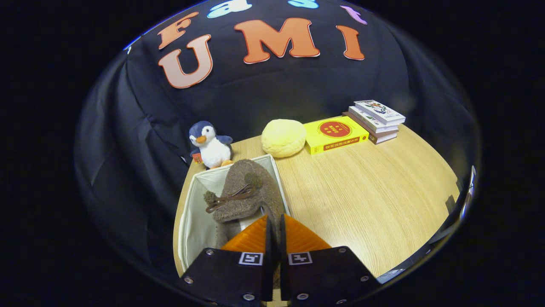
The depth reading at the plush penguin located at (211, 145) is 47.9 cm.
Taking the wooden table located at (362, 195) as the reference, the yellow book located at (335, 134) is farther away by 17.9 cm.
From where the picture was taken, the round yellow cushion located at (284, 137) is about 44.7 cm away.
